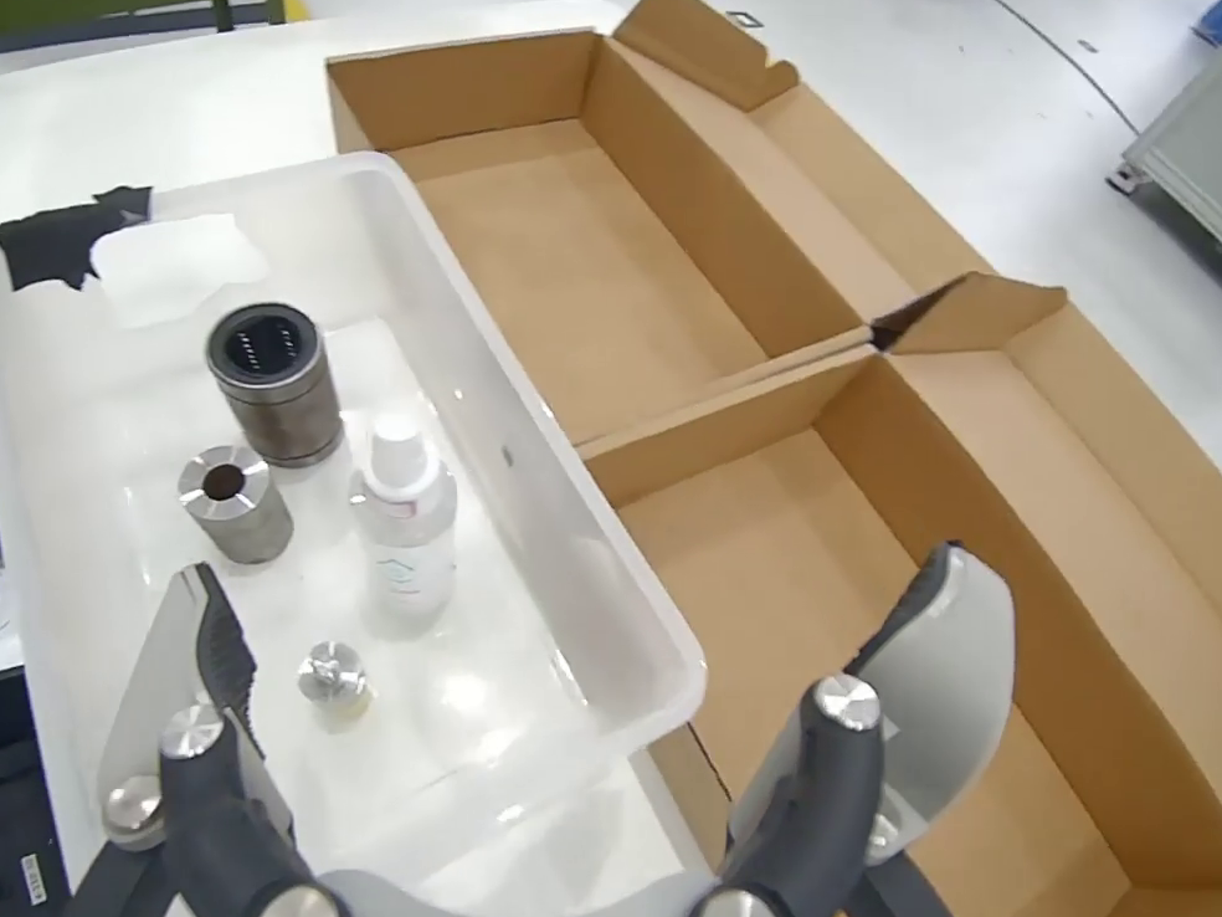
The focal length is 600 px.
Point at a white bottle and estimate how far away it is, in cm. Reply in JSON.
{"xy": [405, 527], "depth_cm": 20.7}
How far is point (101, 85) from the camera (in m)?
0.423
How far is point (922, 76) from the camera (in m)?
2.086
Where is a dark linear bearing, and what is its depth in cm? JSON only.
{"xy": [275, 387], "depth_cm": 25.8}
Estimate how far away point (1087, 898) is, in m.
0.277
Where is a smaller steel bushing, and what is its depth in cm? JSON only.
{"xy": [235, 502], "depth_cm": 25.3}
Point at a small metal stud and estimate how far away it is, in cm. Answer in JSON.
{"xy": [335, 682], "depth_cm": 23.3}
